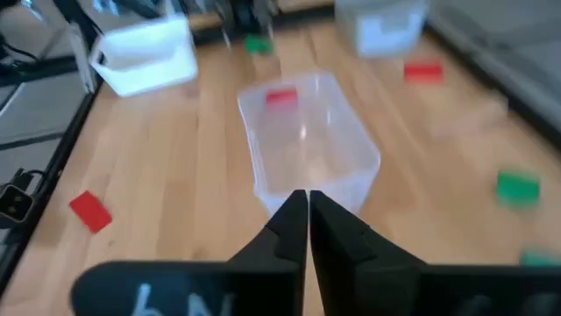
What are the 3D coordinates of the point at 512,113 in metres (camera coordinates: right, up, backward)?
(0.343, 0.062, -0.416)

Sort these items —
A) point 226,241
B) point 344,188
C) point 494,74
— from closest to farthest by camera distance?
point 344,188 → point 226,241 → point 494,74

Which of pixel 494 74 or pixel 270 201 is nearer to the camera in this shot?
pixel 270 201

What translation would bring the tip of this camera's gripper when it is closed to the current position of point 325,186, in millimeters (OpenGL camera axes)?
(37, -13, -187)

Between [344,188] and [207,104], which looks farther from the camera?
[207,104]

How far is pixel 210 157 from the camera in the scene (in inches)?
17.75

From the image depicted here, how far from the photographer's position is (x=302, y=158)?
16.63 inches

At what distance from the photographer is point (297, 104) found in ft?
1.49

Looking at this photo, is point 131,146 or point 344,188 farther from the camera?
point 131,146

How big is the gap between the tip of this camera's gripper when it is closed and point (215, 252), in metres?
0.27

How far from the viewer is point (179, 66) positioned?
0.58 m

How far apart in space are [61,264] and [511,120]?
65.0 centimetres

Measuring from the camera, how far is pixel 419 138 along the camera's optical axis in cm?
41.6

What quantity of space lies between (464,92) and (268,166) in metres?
0.34

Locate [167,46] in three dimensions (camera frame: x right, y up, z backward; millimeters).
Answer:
(-260, 255, -659)

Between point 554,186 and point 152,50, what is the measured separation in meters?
0.76

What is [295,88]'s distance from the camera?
434mm

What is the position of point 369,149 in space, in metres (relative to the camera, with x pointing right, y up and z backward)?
(0.101, 0.007, -0.321)

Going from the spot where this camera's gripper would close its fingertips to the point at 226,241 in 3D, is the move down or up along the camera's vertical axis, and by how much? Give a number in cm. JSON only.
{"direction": "down", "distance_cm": 8.8}

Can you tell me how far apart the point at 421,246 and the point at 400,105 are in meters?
0.24

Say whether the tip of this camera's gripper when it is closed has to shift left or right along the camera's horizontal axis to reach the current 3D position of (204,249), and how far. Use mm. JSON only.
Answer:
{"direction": "left", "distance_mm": 104}

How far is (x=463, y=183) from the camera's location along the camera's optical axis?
358mm

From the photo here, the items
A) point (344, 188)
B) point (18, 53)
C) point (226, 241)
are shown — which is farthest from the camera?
point (18, 53)

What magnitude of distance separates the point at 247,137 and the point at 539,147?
39.9 centimetres

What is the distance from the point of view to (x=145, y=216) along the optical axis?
0.40m

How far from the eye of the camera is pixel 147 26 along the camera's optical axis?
62.5cm

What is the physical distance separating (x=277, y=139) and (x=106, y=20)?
545 millimetres
